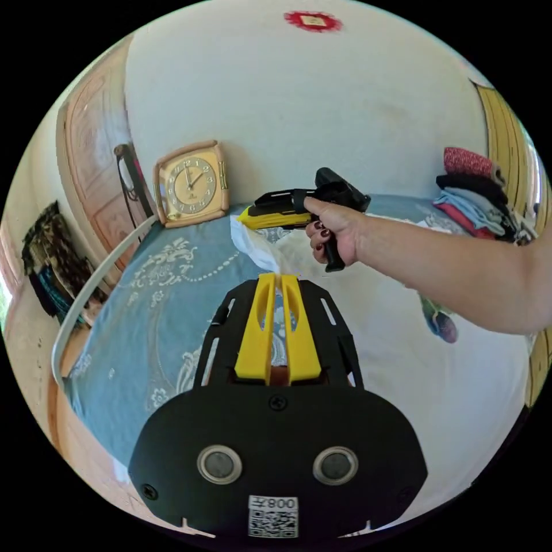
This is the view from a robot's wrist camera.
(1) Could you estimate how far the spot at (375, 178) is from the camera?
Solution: 24.9 inches
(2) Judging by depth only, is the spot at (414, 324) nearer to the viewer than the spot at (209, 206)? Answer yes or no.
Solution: yes
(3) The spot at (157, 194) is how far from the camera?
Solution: 22.6 inches
